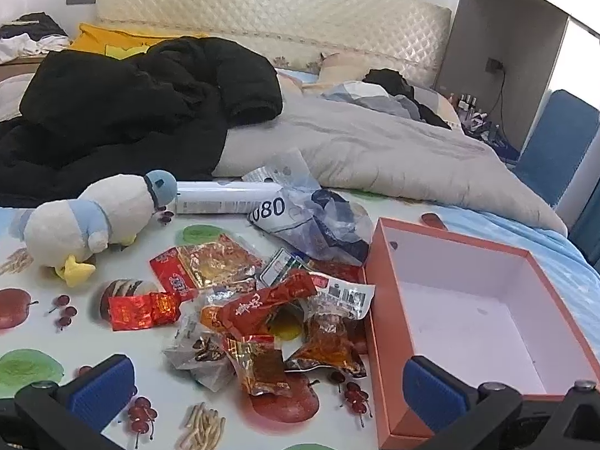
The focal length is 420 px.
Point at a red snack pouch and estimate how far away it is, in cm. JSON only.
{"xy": [243, 316], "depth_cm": 53.4}
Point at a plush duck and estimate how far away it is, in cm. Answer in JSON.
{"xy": [62, 233], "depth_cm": 52.0}
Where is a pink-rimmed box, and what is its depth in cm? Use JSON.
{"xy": [475, 306], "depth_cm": 68.0}
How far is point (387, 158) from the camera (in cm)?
96.9
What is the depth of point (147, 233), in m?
0.698
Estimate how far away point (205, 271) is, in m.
0.625
